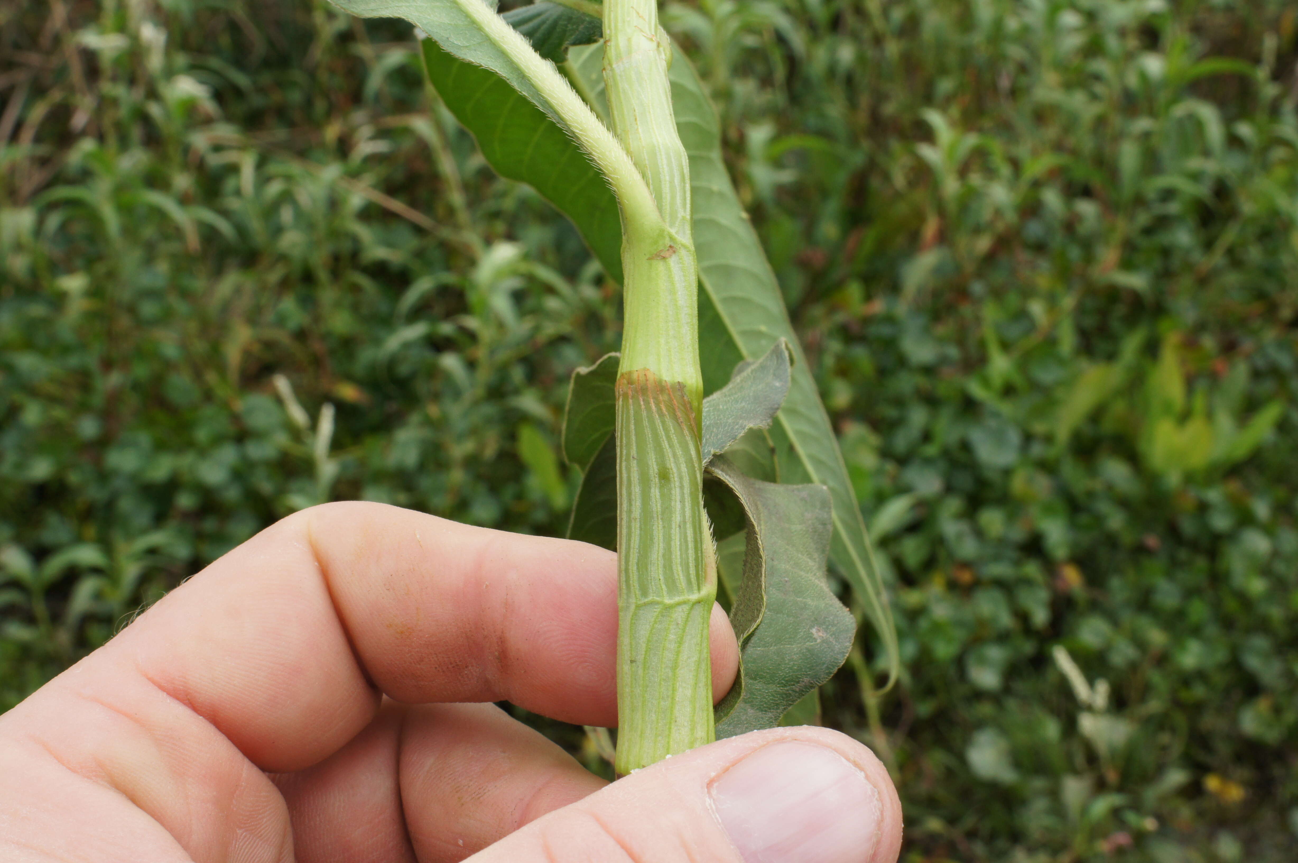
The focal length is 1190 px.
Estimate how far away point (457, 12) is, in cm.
12.6
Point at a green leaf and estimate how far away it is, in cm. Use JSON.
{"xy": [756, 330], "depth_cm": 16.0}
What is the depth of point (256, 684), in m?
0.171
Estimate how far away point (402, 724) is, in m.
0.197
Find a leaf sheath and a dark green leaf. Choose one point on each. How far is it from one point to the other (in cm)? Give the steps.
Leaf sheath: pixel (662, 576), depth ≈ 11.9 cm
Dark green leaf: pixel (780, 602), depth ≈ 13.4 cm
Offset in the image plane ≈ 1.4 cm
Depth offset = 13.4 − 11.9 = 1.5 cm
Total distance = √(offset in the image plane² + depth offset²) = √(1.4² + 1.5²) = 2.1 cm
